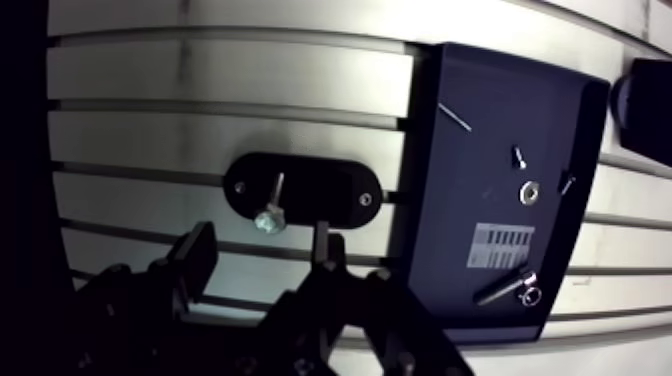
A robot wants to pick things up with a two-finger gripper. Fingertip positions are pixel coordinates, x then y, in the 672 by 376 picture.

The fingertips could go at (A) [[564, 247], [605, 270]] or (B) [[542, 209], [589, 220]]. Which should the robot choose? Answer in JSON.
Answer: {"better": "B", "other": "finger_hits_object"}

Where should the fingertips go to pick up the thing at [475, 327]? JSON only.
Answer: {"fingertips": [[518, 250], [568, 274]]}

